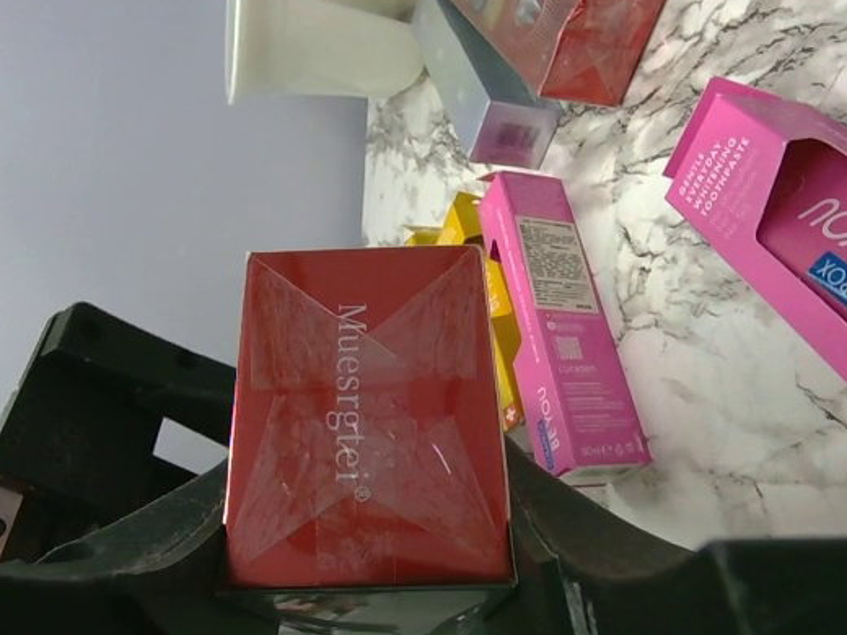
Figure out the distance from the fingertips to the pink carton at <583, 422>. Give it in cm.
Something like 14.3 centimetres.
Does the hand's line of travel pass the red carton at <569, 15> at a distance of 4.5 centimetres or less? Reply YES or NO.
NO.
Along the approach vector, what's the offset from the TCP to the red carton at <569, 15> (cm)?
18.9 centimetres from the fingertips.
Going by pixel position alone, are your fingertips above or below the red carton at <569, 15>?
The fingertips appear below the red carton at <569, 15> in the image.
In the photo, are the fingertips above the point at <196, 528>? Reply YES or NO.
YES.
